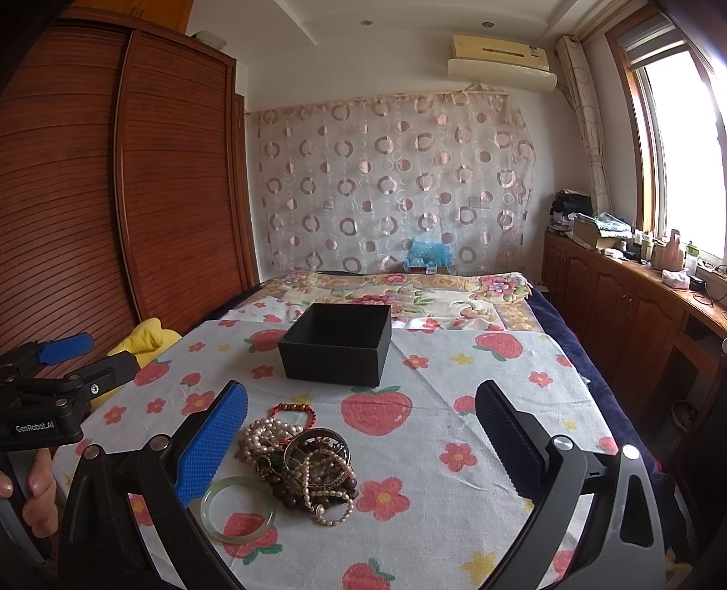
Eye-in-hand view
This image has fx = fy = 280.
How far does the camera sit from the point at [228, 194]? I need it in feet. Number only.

4.1

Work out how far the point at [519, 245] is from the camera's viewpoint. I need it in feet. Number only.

6.4

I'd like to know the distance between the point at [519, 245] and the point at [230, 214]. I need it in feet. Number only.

6.7

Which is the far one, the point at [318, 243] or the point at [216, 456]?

point at [318, 243]

